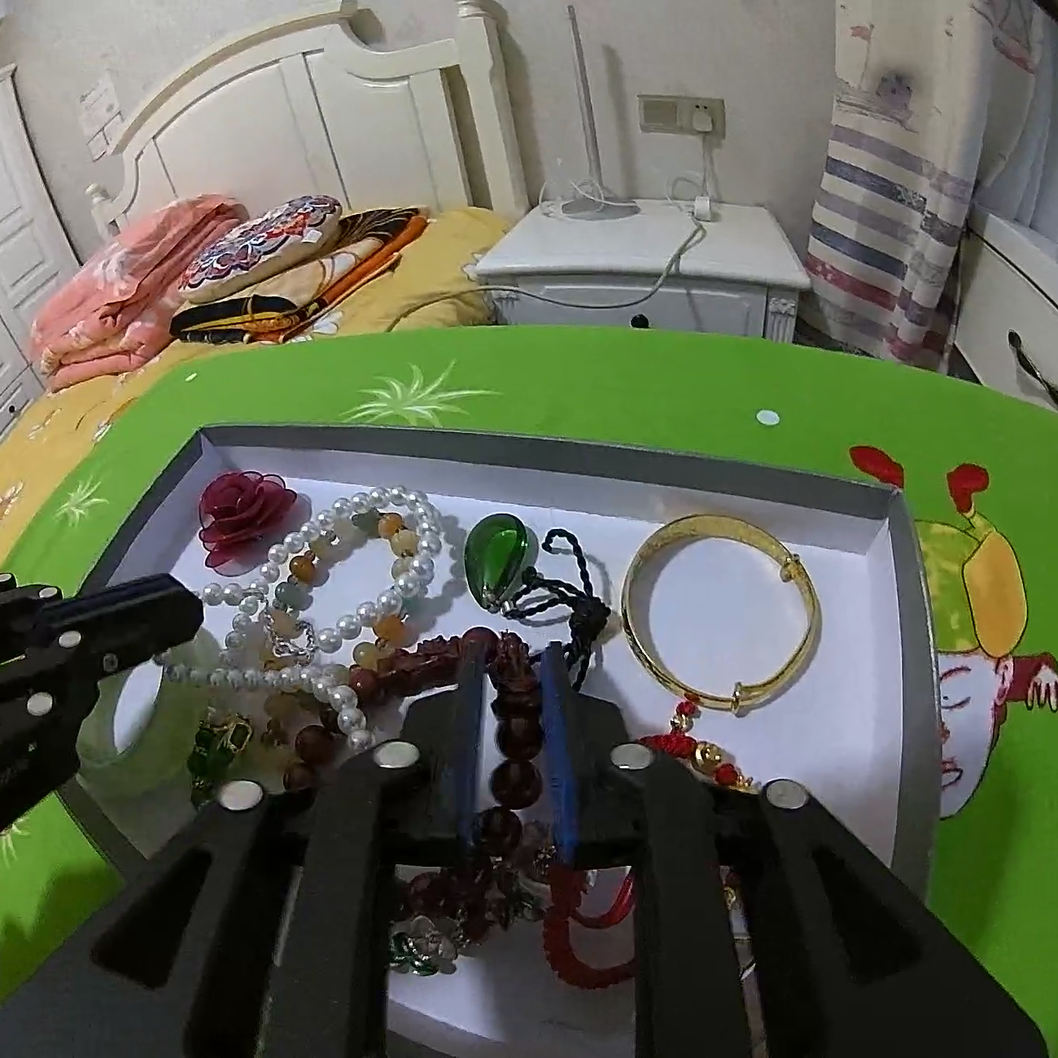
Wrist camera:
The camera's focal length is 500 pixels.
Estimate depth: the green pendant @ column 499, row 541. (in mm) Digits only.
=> 160
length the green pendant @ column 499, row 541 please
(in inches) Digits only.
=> 1.1
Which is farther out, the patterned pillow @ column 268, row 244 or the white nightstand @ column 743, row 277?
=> patterned pillow
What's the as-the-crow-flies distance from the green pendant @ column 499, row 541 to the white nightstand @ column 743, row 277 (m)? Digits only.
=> 0.670
